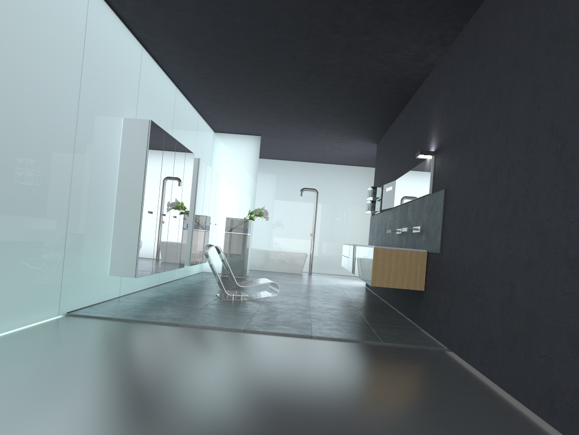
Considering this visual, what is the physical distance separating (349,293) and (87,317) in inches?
256

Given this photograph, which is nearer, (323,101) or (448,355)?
(448,355)

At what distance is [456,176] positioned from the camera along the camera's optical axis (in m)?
5.85

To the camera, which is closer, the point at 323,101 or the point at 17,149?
the point at 17,149

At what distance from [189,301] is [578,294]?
18.6ft

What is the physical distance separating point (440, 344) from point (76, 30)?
5.42m

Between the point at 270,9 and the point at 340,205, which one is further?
the point at 340,205

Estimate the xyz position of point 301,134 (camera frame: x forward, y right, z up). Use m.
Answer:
(12.91, 0.31, 2.41)

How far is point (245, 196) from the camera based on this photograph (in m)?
13.5

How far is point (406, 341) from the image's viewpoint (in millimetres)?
5858

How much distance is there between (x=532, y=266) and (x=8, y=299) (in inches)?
177

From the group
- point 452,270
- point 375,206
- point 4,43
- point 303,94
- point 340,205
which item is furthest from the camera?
point 340,205

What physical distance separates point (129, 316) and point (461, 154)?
4304 millimetres

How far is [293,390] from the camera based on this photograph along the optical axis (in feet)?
12.0

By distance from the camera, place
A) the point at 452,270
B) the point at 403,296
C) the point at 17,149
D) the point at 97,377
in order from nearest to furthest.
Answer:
the point at 97,377, the point at 17,149, the point at 452,270, the point at 403,296

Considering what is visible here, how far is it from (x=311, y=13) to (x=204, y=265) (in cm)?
863

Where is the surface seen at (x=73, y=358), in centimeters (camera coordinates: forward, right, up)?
(400, -173, -103)

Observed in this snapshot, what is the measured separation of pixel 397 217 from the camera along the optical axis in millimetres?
9370

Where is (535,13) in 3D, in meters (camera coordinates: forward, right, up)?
(4.04, 1.98, 1.72)

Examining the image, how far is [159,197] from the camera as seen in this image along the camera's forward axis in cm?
770

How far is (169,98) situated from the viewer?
9144 millimetres

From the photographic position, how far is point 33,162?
15.9 feet

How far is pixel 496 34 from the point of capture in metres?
4.92
